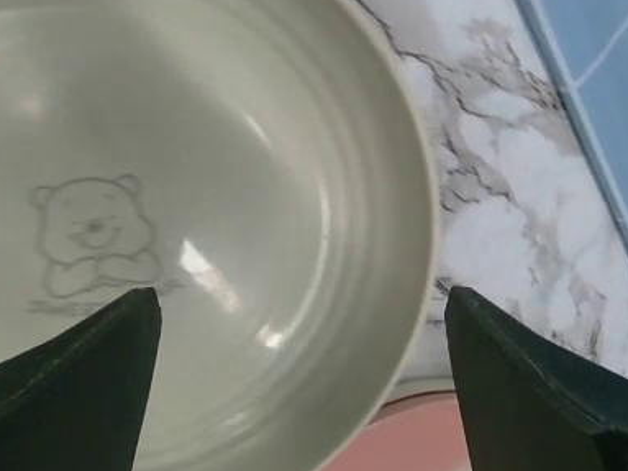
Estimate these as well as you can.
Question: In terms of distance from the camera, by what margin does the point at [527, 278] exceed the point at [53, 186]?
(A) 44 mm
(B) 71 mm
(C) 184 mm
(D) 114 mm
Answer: D

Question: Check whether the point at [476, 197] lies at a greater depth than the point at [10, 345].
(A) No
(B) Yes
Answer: B

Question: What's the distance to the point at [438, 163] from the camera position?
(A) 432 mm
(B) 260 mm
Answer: B

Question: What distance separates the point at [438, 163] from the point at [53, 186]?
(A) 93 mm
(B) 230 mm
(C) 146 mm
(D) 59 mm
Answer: C

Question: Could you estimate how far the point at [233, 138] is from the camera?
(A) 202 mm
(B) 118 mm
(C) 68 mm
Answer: A

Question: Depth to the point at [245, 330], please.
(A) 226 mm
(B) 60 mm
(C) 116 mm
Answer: A

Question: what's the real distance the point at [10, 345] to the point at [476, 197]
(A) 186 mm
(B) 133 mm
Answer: A

